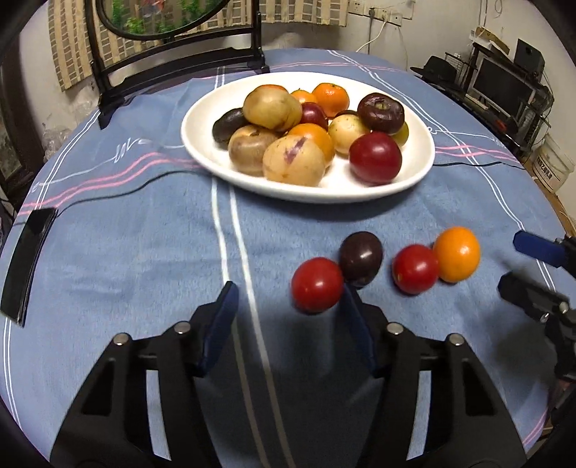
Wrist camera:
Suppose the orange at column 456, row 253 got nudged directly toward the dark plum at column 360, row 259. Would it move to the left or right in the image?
left
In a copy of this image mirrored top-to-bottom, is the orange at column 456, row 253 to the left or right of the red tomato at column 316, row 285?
right
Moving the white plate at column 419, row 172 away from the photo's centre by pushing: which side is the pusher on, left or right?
left
